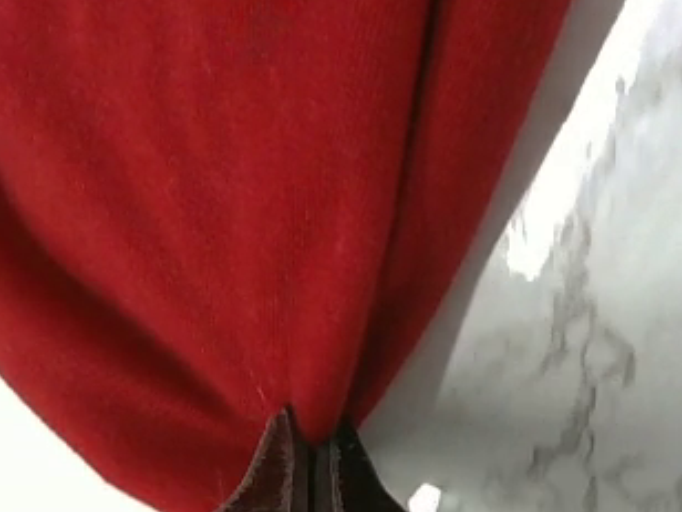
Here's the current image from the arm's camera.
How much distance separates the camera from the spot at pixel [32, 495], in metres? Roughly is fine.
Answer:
Roughly 0.24 m.
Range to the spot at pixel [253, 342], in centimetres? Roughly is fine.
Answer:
Maybe 15 cm.
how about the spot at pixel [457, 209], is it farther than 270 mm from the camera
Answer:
Nope.
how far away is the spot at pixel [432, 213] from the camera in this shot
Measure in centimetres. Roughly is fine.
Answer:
I'd estimate 12 cm.
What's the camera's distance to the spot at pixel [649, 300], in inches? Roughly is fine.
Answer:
Roughly 4 in from the viewpoint.
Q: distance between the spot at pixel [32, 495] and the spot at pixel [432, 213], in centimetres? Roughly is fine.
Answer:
17 cm
